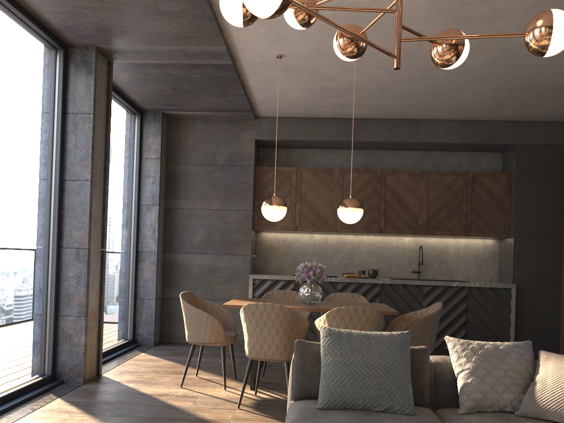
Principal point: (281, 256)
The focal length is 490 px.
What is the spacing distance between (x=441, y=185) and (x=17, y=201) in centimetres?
499

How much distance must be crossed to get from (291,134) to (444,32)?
412 cm

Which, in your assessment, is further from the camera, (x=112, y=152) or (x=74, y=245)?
(x=112, y=152)

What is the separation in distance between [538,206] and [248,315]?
14.7ft

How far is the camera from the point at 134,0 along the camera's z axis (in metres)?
3.53

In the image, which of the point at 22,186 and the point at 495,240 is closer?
the point at 22,186

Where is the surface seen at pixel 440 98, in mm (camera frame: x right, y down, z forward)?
(1809, -1790, 5537)

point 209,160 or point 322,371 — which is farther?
point 209,160

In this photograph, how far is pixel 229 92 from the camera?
5430mm

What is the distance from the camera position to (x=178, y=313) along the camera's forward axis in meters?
6.52

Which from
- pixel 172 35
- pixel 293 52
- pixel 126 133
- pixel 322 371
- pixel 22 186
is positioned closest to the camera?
pixel 322 371

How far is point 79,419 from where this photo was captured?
3391 mm

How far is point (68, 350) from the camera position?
14.1 ft

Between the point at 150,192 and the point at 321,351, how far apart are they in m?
4.17

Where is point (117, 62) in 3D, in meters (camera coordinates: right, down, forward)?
(-1.58, -1.86, 4.68)

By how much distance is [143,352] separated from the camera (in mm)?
5794

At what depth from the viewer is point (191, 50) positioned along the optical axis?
4.36 meters

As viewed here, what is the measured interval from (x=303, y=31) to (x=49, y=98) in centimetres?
222

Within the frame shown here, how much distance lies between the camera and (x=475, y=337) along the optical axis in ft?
20.3

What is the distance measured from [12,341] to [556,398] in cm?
369

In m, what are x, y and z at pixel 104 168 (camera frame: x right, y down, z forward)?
(-1.70, -0.84, 4.64)

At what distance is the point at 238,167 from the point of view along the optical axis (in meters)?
6.49

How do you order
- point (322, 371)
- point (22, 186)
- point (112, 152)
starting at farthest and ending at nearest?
point (112, 152) > point (22, 186) > point (322, 371)
